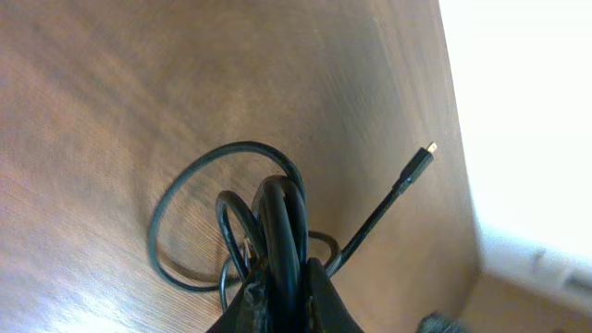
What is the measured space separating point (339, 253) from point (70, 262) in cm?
29.1

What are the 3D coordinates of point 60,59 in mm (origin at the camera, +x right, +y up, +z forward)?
(-137, 62, 172)

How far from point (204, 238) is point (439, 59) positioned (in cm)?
43.2

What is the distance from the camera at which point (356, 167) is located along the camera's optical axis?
0.384 meters

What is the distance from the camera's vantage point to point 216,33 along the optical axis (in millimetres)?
229

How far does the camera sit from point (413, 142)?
468mm

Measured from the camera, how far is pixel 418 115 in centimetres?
46.1

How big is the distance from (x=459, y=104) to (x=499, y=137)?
3.79 inches

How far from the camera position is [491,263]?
91.2 cm

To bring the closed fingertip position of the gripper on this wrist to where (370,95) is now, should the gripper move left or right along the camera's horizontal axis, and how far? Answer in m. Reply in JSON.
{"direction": "right", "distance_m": 0.092}

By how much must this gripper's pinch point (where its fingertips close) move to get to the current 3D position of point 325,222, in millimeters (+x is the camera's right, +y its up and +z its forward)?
(36, -34, 271)

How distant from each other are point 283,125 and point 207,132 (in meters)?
0.078

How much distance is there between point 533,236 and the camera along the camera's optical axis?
2.289ft

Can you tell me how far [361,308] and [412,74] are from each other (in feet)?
1.198

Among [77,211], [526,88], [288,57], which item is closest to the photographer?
[77,211]

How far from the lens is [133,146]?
208 mm

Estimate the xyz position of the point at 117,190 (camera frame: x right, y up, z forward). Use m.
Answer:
(-0.125, -0.016, 0.207)

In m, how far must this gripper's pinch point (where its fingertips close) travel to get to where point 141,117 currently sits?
0.169

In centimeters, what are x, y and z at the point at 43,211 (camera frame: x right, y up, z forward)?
(-15.5, -2.7, 18.2)

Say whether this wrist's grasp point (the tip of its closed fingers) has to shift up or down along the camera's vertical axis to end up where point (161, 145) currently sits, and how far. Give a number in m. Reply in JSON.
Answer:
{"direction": "up", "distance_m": 0.049}

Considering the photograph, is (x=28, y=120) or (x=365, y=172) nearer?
(x=28, y=120)

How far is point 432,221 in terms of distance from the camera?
59.2cm

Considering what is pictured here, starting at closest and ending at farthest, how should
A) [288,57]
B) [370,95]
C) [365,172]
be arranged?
[288,57], [370,95], [365,172]

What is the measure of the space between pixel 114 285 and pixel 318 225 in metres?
0.214

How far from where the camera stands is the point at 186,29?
0.214 m

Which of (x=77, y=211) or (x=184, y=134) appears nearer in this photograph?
(x=77, y=211)

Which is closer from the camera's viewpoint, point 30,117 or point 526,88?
point 30,117
